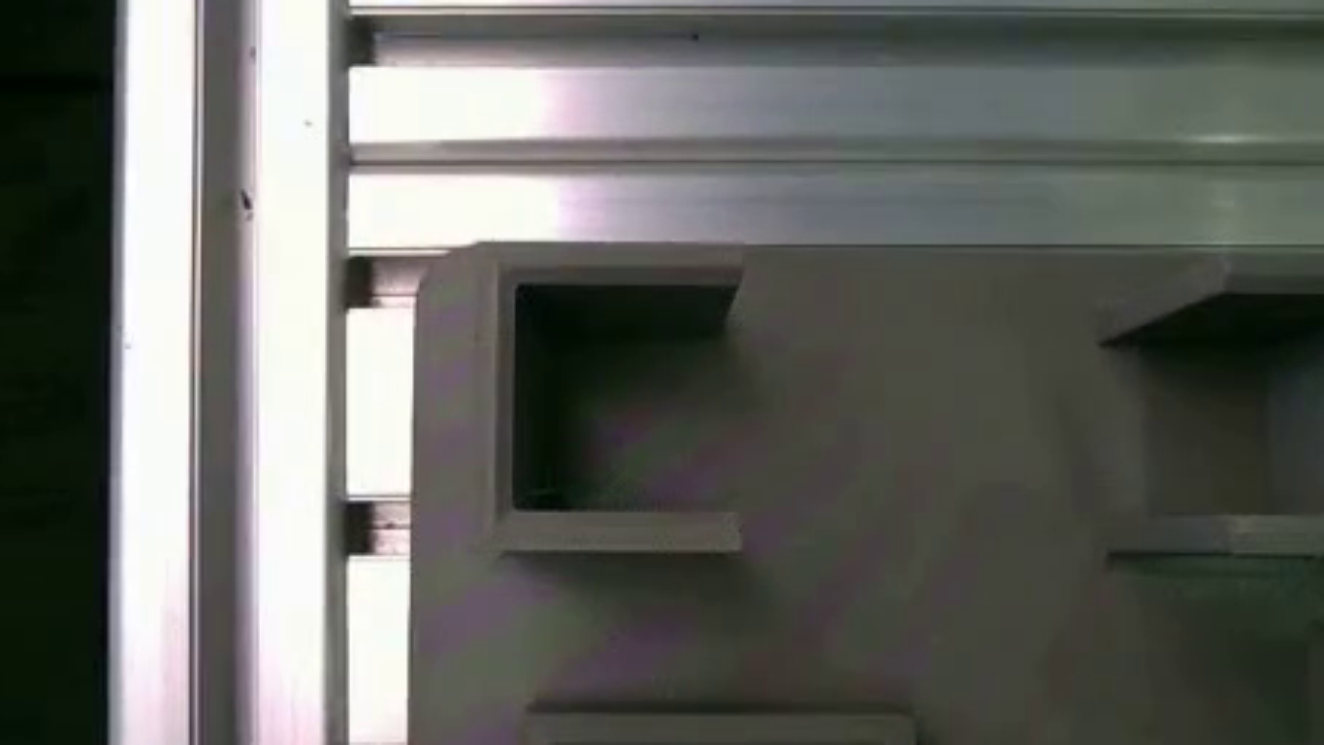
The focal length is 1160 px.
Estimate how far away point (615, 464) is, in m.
0.181
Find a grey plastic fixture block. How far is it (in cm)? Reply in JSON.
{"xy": [1307, 385], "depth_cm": 17.1}
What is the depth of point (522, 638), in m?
0.180
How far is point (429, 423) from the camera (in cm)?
18.1
